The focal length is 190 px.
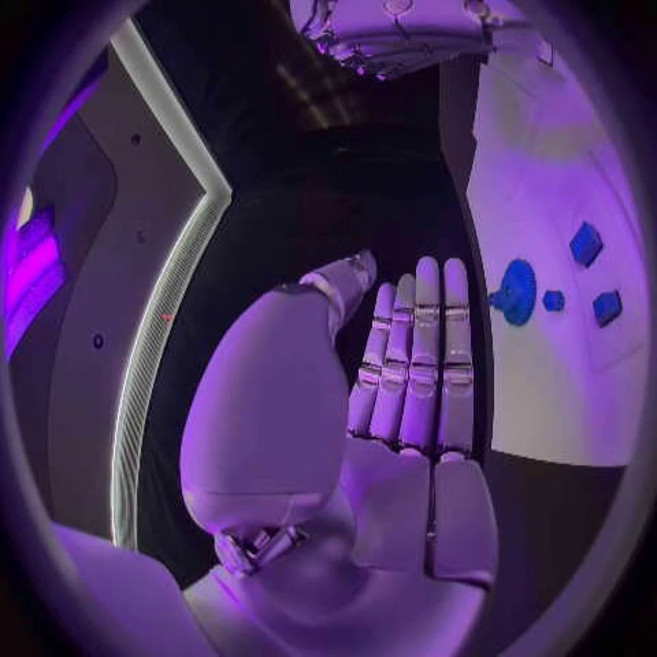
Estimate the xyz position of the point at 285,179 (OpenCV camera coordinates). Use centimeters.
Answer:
(-30.9, -82.4, 109.8)

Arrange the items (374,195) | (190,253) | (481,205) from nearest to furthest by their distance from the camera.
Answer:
(481,205) → (374,195) → (190,253)

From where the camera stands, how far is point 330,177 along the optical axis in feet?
3.09

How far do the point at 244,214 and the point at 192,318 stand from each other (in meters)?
0.68

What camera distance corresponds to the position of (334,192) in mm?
885

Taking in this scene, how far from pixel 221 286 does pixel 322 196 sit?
27.82 inches

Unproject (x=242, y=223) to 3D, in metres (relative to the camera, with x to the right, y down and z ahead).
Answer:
(-0.592, -0.571, 1.096)

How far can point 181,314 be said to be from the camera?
1.04 metres

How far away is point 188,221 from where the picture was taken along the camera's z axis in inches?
43.53

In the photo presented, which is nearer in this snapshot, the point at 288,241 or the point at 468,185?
the point at 468,185

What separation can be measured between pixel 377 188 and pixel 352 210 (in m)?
0.17

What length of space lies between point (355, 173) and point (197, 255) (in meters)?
1.22

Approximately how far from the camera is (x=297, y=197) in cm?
97.4

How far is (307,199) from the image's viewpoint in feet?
3.08

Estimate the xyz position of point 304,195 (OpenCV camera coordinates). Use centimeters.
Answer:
(-14.9, -62.3, 96.2)

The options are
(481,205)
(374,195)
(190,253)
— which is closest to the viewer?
(481,205)

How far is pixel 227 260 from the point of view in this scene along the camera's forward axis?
1014 mm

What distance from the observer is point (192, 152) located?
1.02 metres

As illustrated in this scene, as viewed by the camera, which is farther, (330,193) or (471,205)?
(330,193)

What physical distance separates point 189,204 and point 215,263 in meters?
0.58

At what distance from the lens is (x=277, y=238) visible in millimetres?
909

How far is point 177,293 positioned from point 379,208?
1.38 meters

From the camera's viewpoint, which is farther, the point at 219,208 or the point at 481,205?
the point at 219,208
